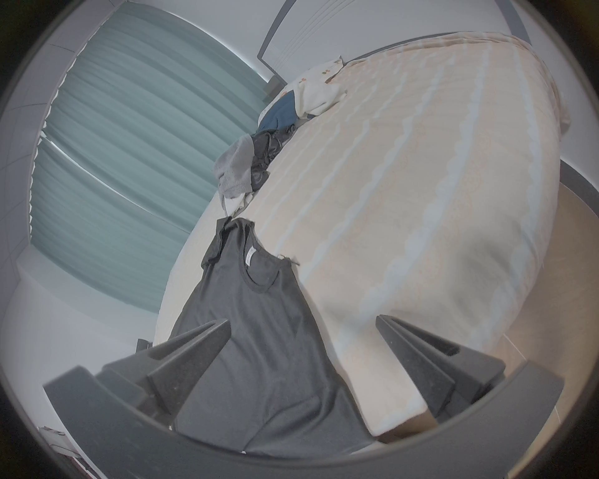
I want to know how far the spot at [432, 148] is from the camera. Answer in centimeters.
12.5
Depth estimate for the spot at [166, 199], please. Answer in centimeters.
130.5
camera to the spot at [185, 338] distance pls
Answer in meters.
0.058
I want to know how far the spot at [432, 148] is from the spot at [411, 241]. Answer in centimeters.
11.0
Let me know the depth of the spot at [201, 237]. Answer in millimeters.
728
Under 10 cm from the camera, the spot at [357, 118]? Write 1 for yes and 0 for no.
0
